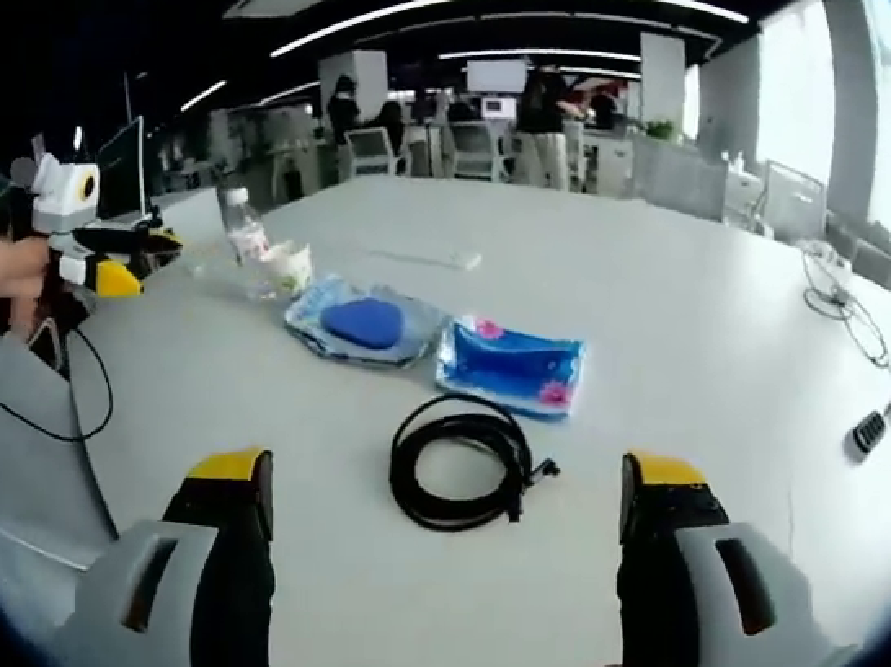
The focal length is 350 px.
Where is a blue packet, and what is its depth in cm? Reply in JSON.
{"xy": [513, 369], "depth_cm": 32.1}
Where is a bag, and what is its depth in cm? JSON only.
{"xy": [319, 313], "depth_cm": 42.8}
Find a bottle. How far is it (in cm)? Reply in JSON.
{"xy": [242, 234], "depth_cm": 42.4}
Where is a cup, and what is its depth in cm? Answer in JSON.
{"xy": [288, 266], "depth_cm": 42.7}
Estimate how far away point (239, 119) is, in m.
4.059
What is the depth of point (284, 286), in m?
0.439
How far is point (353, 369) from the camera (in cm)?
35.2
